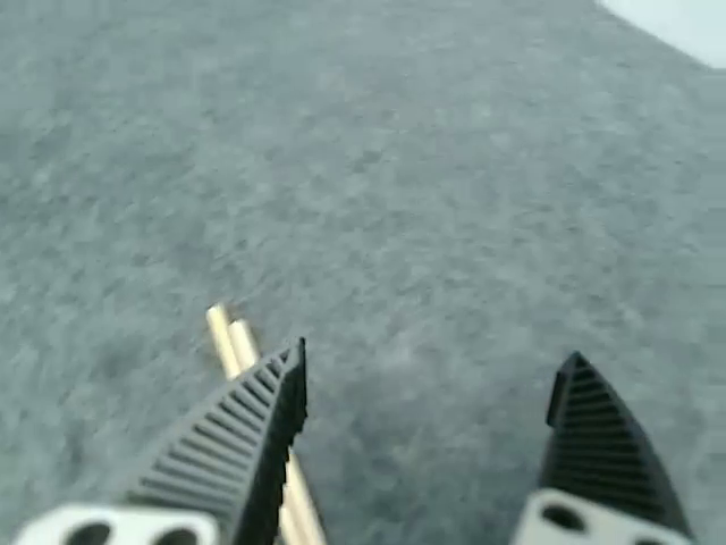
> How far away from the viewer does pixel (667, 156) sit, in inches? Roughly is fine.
8 inches
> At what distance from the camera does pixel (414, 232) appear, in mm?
193 millimetres
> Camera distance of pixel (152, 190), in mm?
197 millimetres
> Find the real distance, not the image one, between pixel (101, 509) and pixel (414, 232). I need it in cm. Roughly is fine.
14 centimetres
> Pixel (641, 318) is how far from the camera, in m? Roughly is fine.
0.19 metres
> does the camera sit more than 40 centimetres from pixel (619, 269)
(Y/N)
N
